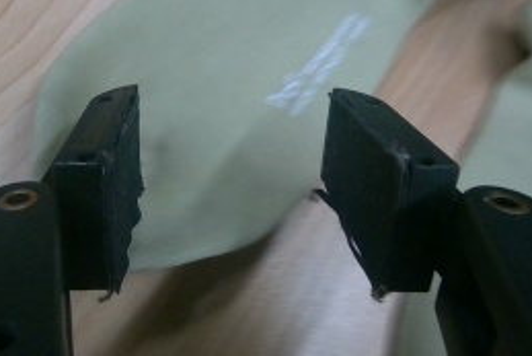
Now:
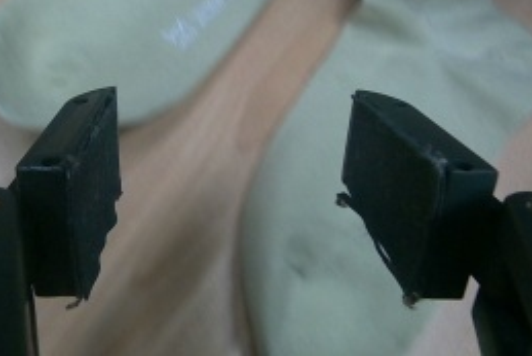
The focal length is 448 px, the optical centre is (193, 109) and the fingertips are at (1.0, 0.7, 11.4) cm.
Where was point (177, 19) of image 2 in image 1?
[287, 76]
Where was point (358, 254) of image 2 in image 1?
out of view
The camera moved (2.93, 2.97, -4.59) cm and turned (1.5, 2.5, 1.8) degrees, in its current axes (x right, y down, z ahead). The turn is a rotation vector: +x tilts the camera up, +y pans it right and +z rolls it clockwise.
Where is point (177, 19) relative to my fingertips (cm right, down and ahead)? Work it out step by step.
Same point in image 1: (287, 76)
Lens distortion: small
Corrected for the turn = (287, 76) rotated by (-1.5, -2.5, -1.8) degrees = (266, 85)
Disparity in x = 266 − 177 = 89 px
Pixels from centre = 266 − 193 = 73 px
Depth = (focal length × move right − pixels from centre × move ahead) / disparity = (448 × 2.93 − 73 × (-4.59)) / 89 = (1312.64 − (-335.07)) / 89 = 1647.71 / 89 = 18.5 cm
Right of the camera = (x − centre x) × depth / focal length = (177 − 193) × 18.5 / 448 = -0.7 cm
Down from the camera = (y − centre y) × depth / focal length = (19 − 109) × 18.5 / 448 = -3.7 cm
From the fingertips = (right, down, depth) − fingertips = (-0.7, -3.7, 18.5) − (1.0, 0.7, 11.4) = (-1.7, -4.4, 7.1) cm
Between the fingers? no
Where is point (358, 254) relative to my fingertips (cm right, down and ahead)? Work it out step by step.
Same point in image 1: out of view, so can't triangulate
Estimated depth ≈ 15.2 cm
Right of the camera = (x − centre x) × depth / focal length = (358 − 193) × 15.2 / 448 = 5.6 cm
Down from the camera = (y − centre y) × depth / focal length = (254 − 109) × 15.2 / 448 = 4.9 cm
From the fingertips = (right, down, depth) − fingertips = (5.6, 4.9, 15.2) − (1.0, 0.7, 11.4) = (4.6, 4.2, 3.8) cm
Between the fingers? no
